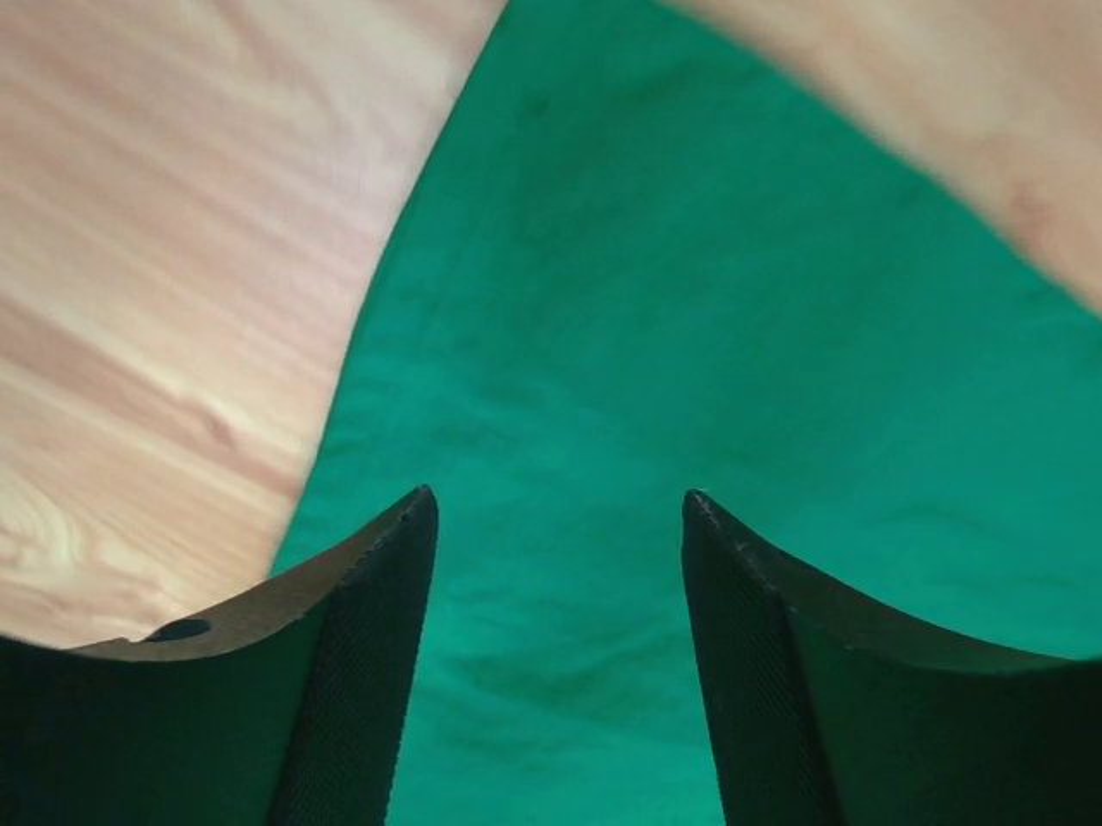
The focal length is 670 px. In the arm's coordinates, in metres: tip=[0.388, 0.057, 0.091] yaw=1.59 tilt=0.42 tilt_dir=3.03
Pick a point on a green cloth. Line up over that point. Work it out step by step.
Green cloth: at (660, 283)
Spot straight below the gripper: (546, 377)
Error right in the image ~ 0.036 m
Error up in the image ~ 0.030 m
Image right, in the arm's axes = (cos(yaw), sin(yaw)) = (cos(1.59), sin(1.59)) = (-0.019, 1.000)
Image up, in the arm's axes = (-sin(yaw), cos(yaw)) = (-1.000, -0.019)
Move = error right * image right + error up * image up = 0.036 * (-0.019, 1.000) + 0.030 * (-1.000, -0.019) = (-0.031, 0.035) m
Goal = tip + move = (0.388, 0.057) + (-0.031, 0.035) = (0.357, 0.092) m
Length of the move = sqrt((-0.031)**2 + 0.035**2) = 0.047 m
Lined up before the move (within 0.02 m)? 0.047 >= 0.02, so no
